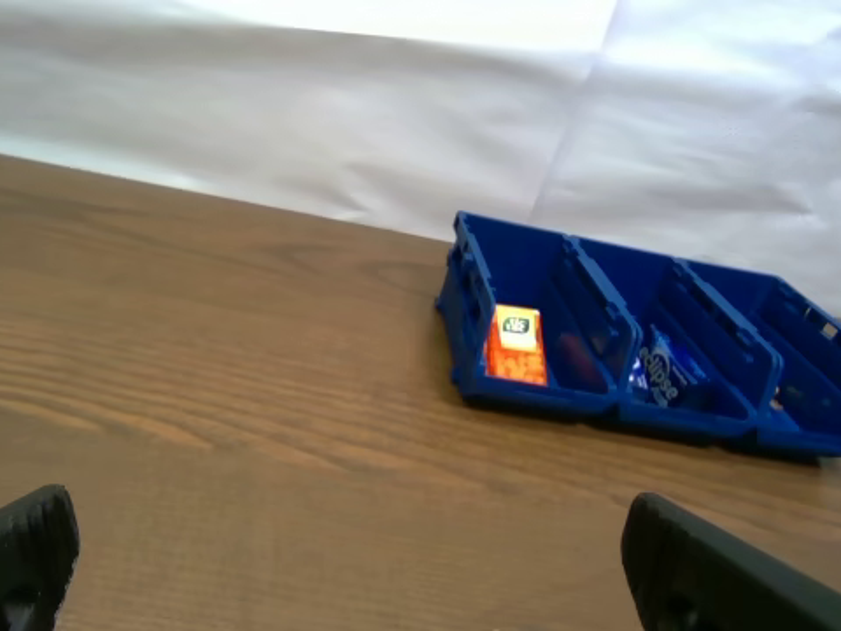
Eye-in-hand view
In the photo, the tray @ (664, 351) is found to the right of the gripper.
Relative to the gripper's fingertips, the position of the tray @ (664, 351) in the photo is higher.
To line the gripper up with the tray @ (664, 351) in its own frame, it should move 224 mm right and 137 mm down.
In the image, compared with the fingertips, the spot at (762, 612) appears lower.
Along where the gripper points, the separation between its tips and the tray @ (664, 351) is 309 mm.
